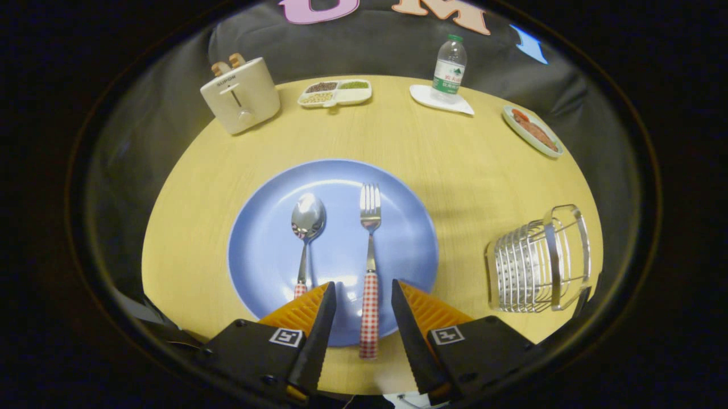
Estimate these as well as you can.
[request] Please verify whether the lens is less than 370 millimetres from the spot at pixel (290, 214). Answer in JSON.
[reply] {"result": true}
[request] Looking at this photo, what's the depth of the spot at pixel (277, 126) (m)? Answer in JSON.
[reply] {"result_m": 0.292}
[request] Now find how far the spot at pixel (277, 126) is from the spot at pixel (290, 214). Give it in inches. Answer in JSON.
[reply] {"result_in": 9.2}
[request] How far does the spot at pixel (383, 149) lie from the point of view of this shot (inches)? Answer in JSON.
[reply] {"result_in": 9.8}
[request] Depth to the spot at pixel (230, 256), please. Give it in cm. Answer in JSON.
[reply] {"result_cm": 14.1}
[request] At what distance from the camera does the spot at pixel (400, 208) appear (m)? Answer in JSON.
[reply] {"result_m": 0.189}
